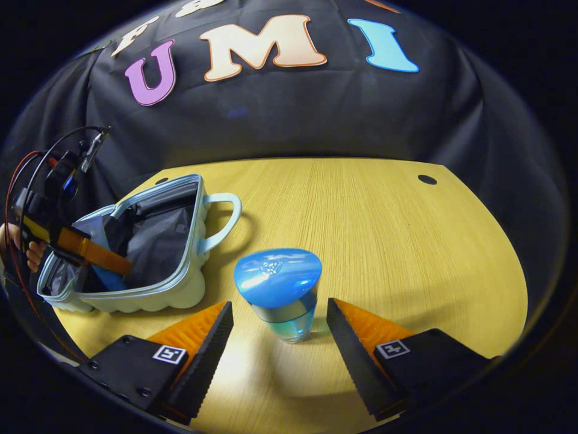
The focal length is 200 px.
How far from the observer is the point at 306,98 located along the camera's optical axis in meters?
0.462

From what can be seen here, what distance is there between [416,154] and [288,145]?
1.407 feet

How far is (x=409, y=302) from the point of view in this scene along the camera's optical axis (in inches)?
7.03

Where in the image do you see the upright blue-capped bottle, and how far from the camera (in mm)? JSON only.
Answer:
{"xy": [280, 292], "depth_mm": 73}

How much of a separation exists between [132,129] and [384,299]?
1044 mm

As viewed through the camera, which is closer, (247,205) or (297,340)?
(297,340)

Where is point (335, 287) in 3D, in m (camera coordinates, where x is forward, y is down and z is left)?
(0.217, 0.097, -0.058)

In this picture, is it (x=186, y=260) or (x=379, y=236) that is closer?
(x=186, y=260)

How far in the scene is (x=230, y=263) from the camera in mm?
270

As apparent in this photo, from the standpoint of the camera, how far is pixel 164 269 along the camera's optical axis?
9.47 inches

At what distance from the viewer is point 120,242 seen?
0.880 ft

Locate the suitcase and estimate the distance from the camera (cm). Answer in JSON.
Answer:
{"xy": [145, 254], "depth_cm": 26.8}

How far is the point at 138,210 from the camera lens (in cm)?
35.7

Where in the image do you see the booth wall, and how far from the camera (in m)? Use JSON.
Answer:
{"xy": [277, 114], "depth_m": 0.506}

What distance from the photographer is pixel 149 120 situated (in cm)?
53.0

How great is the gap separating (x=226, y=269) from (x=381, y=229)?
25.2 cm

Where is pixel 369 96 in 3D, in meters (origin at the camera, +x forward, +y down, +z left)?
(0.419, -0.398, -0.242)

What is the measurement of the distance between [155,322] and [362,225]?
36.1cm

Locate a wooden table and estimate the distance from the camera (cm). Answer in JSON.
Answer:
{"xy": [373, 229], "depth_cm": 29.4}

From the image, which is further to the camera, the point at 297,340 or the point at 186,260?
the point at 186,260

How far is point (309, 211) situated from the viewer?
353mm
